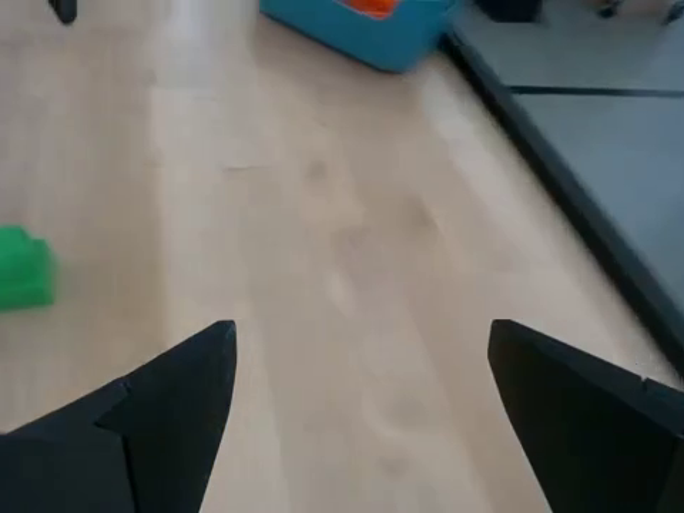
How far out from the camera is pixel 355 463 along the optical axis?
0.22m

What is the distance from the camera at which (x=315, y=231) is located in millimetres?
306

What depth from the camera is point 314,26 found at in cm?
43.4

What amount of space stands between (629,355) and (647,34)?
3.62m

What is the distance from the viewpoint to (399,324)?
10.84 inches

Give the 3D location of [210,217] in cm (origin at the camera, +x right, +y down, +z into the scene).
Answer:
(-8.5, -2.5, 29.3)

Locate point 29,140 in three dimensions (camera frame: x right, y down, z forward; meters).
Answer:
(-0.212, -0.079, 0.298)

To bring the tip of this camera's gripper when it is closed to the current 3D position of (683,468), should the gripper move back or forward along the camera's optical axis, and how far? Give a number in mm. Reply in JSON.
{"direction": "back", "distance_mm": 51}

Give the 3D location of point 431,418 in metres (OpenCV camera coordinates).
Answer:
(0.046, 0.085, 0.244)

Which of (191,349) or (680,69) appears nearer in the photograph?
(191,349)

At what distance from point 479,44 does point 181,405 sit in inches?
108.94

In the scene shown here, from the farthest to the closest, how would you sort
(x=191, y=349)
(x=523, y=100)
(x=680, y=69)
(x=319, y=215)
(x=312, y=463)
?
(x=680, y=69) → (x=523, y=100) → (x=319, y=215) → (x=312, y=463) → (x=191, y=349)

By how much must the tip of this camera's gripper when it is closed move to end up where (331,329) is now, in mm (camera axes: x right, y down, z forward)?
(-11, 23, 154)

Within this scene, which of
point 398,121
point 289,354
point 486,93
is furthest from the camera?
point 486,93

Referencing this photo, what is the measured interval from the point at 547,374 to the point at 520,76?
2.60 meters

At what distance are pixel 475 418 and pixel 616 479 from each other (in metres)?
0.19

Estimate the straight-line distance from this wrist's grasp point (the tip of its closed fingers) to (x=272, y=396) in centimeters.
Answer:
13.9

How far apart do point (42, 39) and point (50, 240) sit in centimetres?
22.0

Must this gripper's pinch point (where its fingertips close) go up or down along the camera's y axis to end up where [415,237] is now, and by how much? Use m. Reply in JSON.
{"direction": "up", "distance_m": 0.032}

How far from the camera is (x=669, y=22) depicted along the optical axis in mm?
3276

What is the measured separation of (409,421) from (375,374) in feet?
0.10

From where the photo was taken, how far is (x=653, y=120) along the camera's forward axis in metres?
2.37

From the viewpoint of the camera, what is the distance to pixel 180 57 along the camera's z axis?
0.39 meters

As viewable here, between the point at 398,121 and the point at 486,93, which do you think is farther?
the point at 486,93

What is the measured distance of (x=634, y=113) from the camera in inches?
93.80

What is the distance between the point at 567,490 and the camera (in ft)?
0.26

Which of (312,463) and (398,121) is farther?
(398,121)
